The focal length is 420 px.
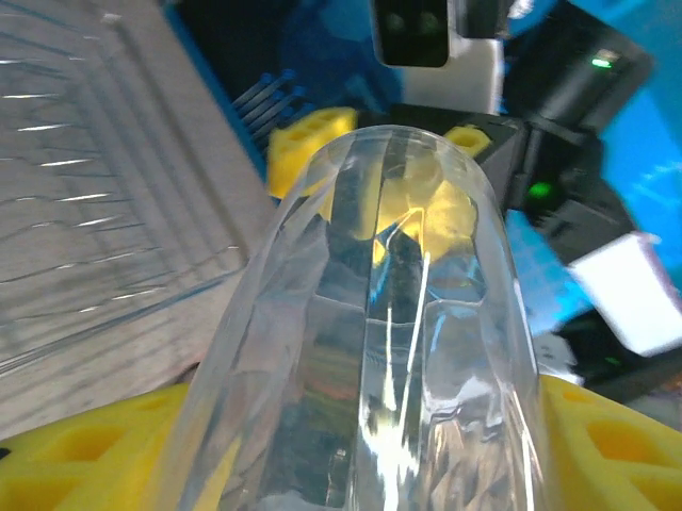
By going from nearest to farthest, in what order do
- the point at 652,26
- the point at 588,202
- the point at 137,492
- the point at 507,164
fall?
the point at 137,492 < the point at 507,164 < the point at 588,202 < the point at 652,26

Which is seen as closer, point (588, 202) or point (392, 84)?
point (588, 202)

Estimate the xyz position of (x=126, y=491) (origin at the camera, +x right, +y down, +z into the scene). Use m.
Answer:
(-0.032, 0.036, 0.062)

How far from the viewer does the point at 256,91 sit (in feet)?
2.62

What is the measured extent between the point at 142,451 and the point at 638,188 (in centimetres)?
77.0

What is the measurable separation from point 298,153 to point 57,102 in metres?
0.42

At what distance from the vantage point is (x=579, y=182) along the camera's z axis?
264 mm

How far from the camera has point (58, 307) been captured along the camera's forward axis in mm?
354

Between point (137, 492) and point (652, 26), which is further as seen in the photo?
point (652, 26)

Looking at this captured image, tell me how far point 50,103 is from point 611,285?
574 millimetres

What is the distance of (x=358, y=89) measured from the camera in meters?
0.74

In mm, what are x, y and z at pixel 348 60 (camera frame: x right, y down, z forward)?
(14, -345, 731)

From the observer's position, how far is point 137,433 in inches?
2.69

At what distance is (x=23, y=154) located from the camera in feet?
1.29

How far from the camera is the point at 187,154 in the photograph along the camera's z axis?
2.005ft

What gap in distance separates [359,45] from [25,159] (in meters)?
0.54

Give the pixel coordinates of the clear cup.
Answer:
[373,320]

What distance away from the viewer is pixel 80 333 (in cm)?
36.0
